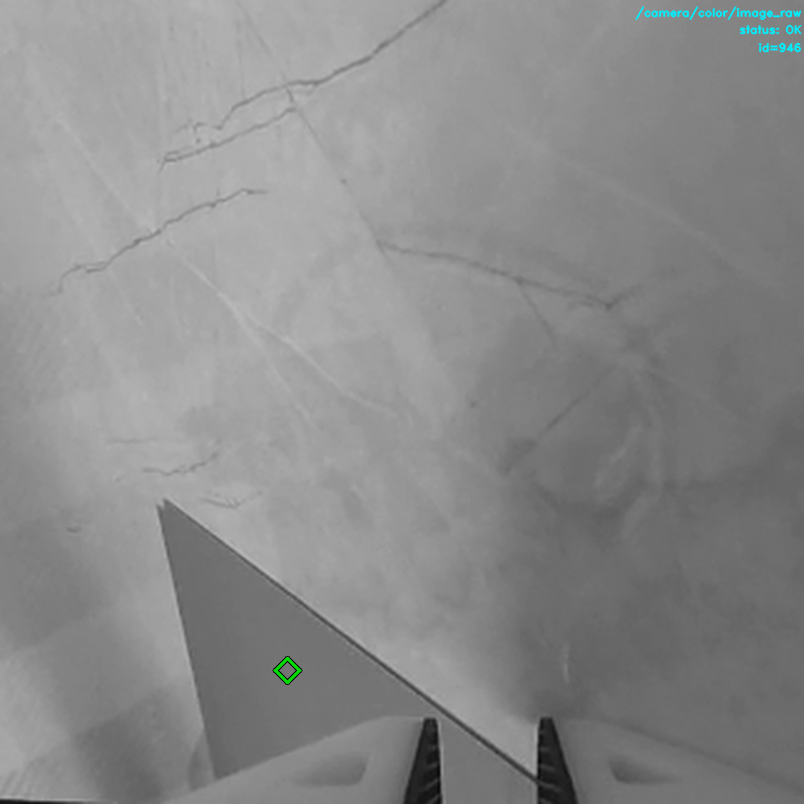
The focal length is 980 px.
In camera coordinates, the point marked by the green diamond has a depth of 13.7 centimeters.
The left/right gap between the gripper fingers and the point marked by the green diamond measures 2.8 centimeters left.
